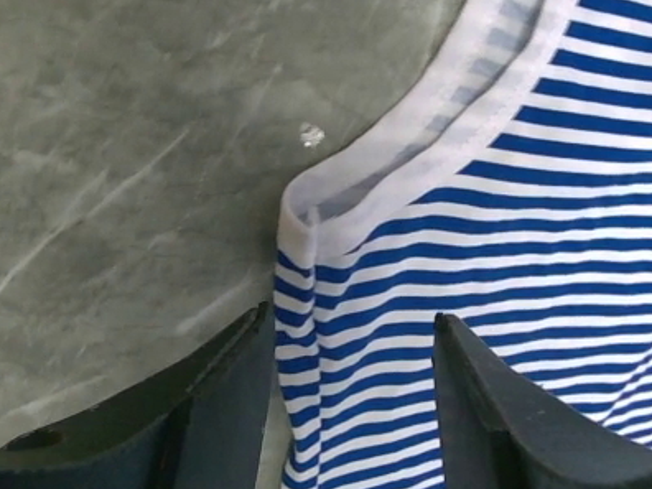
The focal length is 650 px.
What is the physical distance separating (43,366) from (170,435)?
4.20 inches

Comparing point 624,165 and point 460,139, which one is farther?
point 624,165

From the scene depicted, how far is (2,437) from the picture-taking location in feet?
0.578

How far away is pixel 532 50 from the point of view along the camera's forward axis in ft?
0.648

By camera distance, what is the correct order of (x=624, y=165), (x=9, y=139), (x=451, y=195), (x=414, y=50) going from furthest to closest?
1. (x=624, y=165)
2. (x=451, y=195)
3. (x=414, y=50)
4. (x=9, y=139)

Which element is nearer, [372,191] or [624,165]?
[372,191]

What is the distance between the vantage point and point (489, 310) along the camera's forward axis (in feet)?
0.767

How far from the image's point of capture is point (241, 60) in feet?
0.536

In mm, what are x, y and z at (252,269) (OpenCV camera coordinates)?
(-21, 7, 188)

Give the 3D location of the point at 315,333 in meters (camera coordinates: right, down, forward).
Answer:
(-0.003, 0.028, 0.202)

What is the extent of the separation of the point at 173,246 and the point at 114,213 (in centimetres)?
1.8

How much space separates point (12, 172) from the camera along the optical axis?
0.152 metres

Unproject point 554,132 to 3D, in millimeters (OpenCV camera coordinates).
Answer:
(78, -38, 213)

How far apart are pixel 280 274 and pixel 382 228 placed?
3.5 cm

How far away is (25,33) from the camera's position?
0.143 m

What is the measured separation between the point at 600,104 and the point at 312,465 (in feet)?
0.525

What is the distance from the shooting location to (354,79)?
178mm

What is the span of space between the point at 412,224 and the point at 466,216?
0.83 inches

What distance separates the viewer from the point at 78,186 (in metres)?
0.159

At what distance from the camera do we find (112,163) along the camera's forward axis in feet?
0.526

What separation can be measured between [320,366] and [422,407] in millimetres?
52

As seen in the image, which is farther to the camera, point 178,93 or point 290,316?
point 290,316

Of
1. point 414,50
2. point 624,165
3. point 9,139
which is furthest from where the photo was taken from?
point 624,165
